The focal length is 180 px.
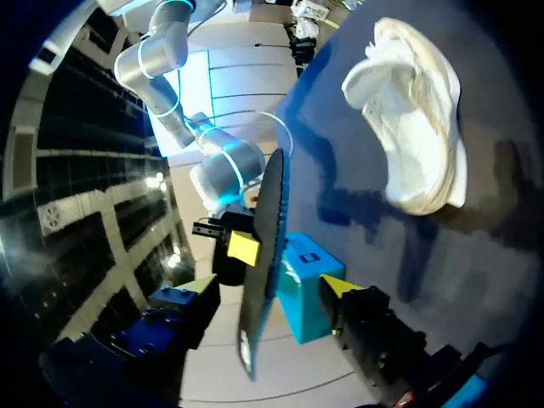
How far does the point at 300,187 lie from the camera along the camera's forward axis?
75.8cm

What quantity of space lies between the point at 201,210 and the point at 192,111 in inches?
55.30

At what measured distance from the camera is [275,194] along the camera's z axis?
0.126 m

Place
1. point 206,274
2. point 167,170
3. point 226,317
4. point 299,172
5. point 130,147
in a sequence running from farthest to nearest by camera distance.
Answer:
point 167,170 → point 130,147 → point 206,274 → point 226,317 → point 299,172

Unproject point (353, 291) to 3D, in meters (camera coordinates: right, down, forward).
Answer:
(0.043, 0.043, 0.078)

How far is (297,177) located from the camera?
770 mm

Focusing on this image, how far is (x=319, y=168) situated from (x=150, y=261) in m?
5.374

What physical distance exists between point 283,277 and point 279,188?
2.611ft

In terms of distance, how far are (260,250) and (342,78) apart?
43.5 centimetres

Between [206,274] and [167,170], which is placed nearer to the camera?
[206,274]

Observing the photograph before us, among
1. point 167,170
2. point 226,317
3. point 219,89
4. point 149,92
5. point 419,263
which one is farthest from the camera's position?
point 167,170

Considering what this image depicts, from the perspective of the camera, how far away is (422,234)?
0.210m

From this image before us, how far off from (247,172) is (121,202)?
4.582 metres

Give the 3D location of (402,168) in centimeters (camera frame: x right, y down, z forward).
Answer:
(15.5, -4.6, 16.6)

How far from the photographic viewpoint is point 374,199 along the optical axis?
32.7 centimetres

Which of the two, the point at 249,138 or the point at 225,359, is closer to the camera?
the point at 225,359

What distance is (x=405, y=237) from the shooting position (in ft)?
0.819

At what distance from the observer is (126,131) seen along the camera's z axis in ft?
10.440

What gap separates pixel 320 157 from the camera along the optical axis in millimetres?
538

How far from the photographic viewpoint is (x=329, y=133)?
0.458 meters

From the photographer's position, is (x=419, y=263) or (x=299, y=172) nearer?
(x=419, y=263)

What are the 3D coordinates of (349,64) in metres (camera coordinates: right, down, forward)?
(0.181, -0.329, 0.282)

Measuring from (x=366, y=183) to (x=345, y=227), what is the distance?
15.0 cm
